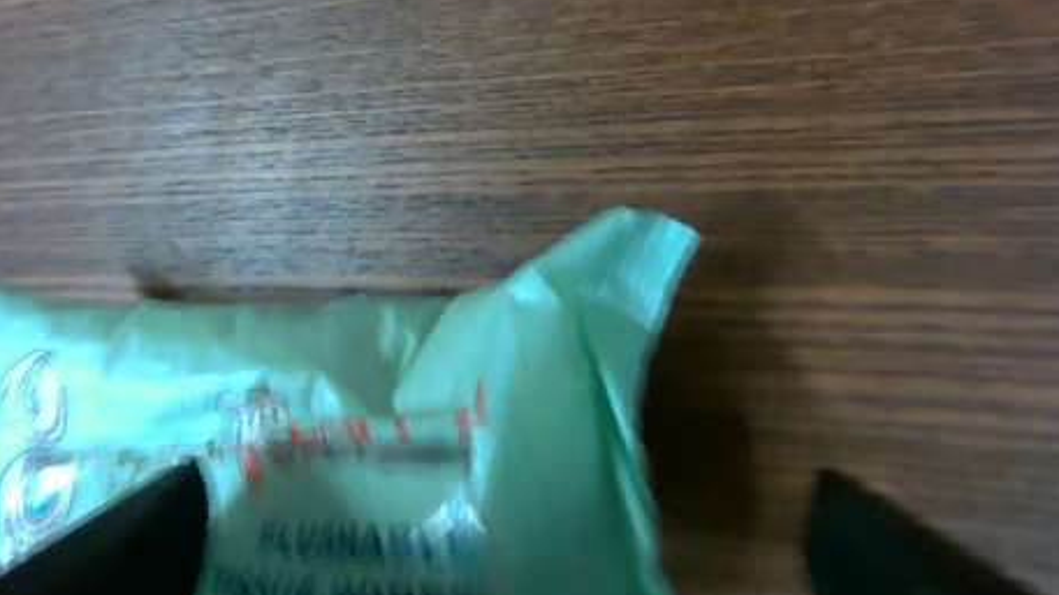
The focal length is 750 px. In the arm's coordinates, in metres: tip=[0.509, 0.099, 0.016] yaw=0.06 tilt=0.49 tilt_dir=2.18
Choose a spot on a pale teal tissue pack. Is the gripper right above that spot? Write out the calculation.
Pale teal tissue pack: pixel (404, 427)
Going straight down, the gripper lands at: (504, 506)
Gap right in the image ≈ -0.010 m
Gap up in the image ≈ 0.012 m
Image right, in the arm's axes = (cos(yaw), sin(yaw)) = (cos(0.06), sin(0.06)) = (0.998, 0.060)
Image up, in the arm's axes = (-sin(yaw), cos(yaw)) = (-0.060, 0.998)
Move = gap right × image right + gap up × image up = -0.010 × (0.998, 0.060) + 0.012 × (-0.060, 0.998) = (-0.011, 0.011) m
Target = tip + move = (0.509, 0.099) + (-0.011, 0.011) = (0.498, 0.110) m
Length of the move = √((-0.011)² + 0.011²) = 0.016 m
Lined up (within 0.02 m)? 0.016 < 0.02, so yes
